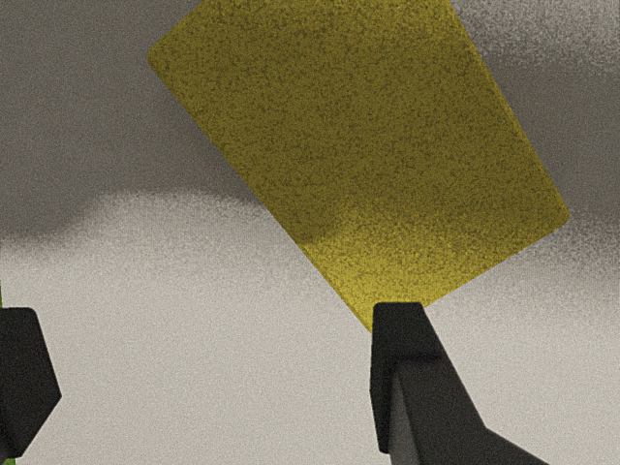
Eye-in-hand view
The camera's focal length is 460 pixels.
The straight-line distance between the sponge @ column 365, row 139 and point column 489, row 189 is 4.0 cm.
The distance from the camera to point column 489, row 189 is 13.4 cm.
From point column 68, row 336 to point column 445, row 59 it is 17.2 cm.
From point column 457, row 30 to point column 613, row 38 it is 5.9 cm.
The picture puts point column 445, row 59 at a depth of 12.1 cm.
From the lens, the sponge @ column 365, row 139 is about 13.0 cm away.
